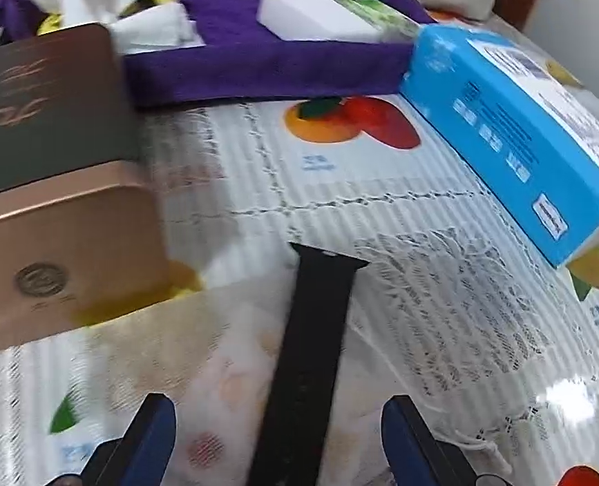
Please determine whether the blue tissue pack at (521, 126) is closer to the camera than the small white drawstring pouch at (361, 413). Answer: no
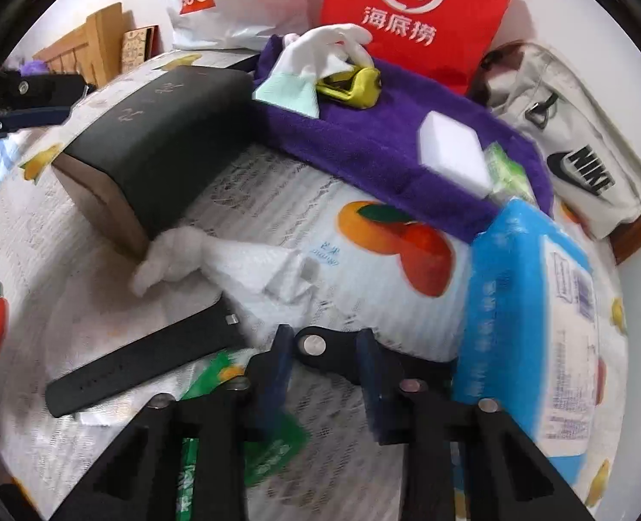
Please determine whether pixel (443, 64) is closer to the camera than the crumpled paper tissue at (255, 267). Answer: no
